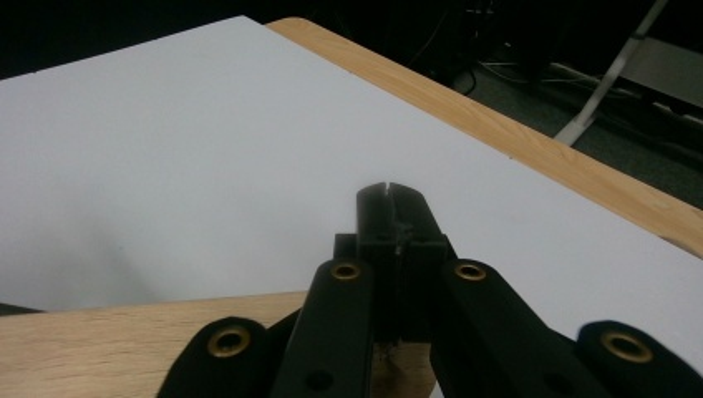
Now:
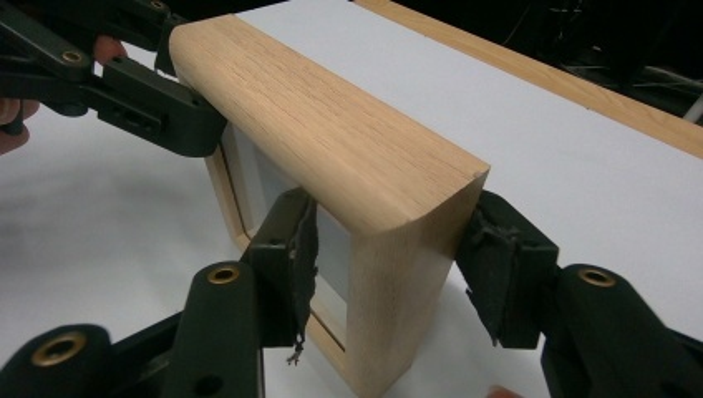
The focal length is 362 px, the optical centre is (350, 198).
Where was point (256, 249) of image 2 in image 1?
on the gripper
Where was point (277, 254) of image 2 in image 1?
on the gripper
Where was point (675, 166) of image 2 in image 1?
[589, 221]
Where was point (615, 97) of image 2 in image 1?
[532, 134]
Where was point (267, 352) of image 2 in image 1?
out of view
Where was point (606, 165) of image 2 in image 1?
[530, 226]
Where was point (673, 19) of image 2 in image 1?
[569, 23]
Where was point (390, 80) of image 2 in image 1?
[314, 133]
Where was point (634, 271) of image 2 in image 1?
hidden
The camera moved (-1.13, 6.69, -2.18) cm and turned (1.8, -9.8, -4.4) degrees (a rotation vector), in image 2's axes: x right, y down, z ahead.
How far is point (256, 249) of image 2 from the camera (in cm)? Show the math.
Same point in image 1: it moves with the camera, so can't triangulate
Depth ~ 6.2 cm
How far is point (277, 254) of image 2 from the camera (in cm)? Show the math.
Same point in image 1: it moves with the camera, so can't triangulate
Depth ~ 6.2 cm
